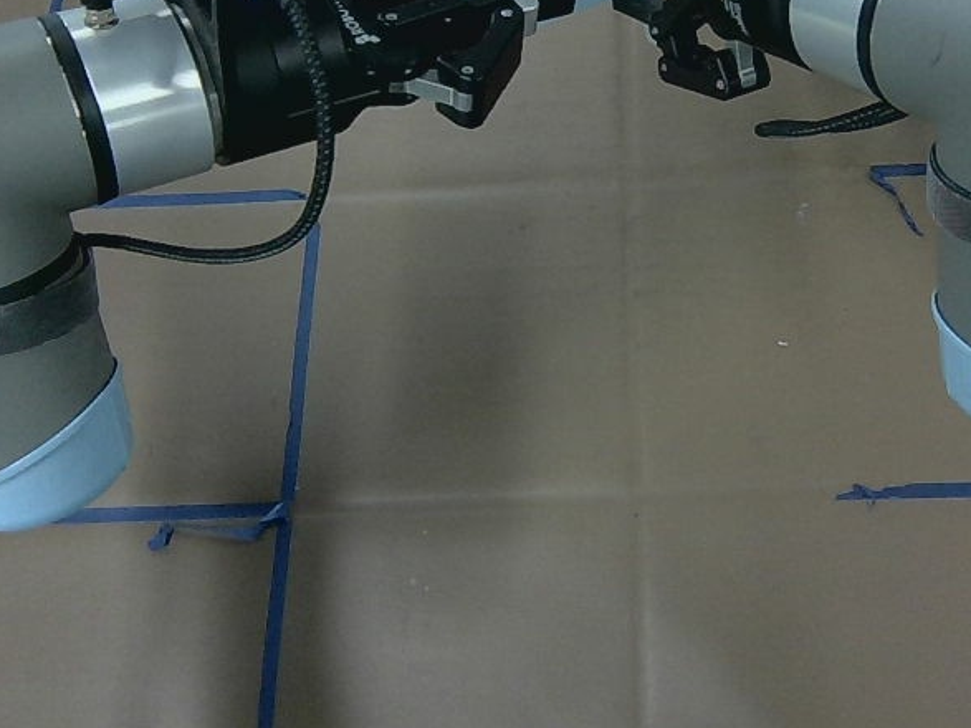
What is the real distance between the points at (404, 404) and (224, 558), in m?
0.156
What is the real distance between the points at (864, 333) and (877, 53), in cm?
44.0
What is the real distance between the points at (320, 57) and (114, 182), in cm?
9.1
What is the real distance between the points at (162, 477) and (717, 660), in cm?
39.9
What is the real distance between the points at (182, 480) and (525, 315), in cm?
26.4
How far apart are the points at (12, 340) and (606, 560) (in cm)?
44.9
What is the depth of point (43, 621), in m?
0.775
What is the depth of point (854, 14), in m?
0.422
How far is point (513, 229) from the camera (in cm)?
87.3
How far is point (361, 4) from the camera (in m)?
0.508
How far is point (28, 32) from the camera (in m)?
0.423
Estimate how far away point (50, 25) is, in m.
0.427
